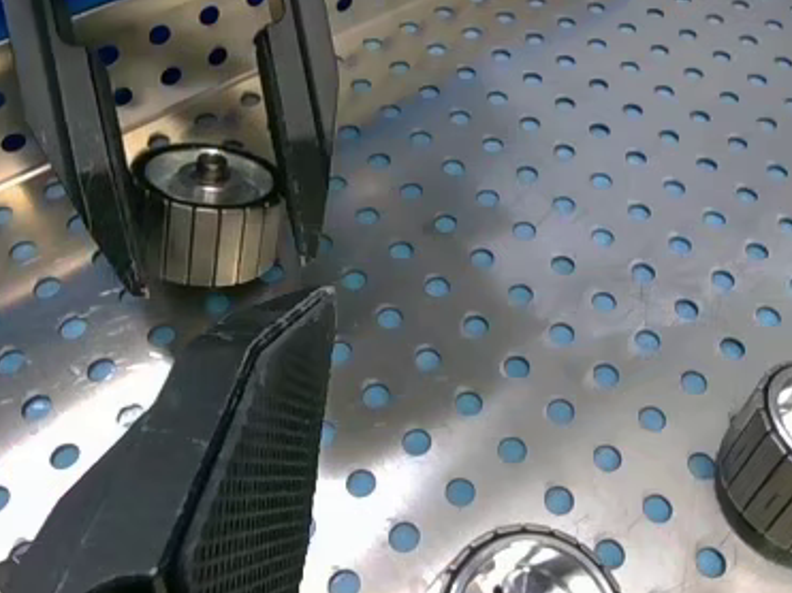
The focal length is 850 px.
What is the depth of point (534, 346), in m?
0.212
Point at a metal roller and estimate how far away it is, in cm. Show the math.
Pixel: (208, 197)
Opposite edges: (144, 216), (278, 216)
Size in pixels = 278 − 144 = 134 px
Physical size ≈ 3.1 cm
Depth = focal length × physical size / size in pixels = 850 × 3.1 / 134 = 19.7 cm
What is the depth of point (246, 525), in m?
0.070
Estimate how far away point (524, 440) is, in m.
0.196
